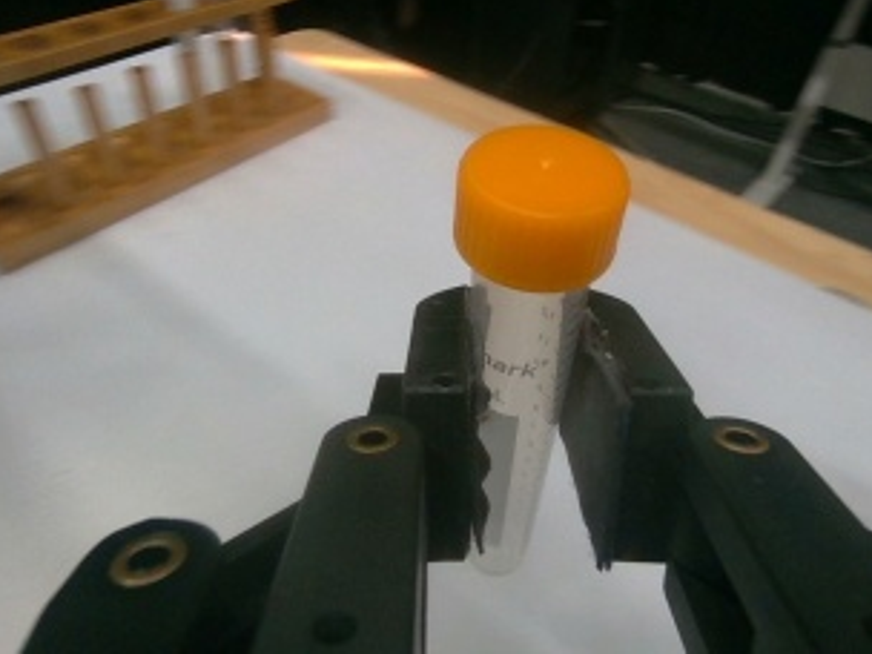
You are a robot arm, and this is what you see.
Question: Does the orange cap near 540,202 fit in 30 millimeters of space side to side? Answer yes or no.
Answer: Yes.

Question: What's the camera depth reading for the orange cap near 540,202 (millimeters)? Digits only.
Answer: 59

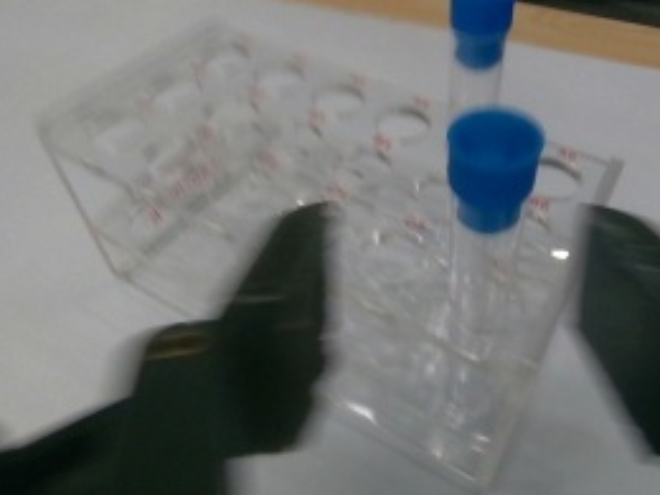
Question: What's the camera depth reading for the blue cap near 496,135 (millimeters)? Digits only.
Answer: 94

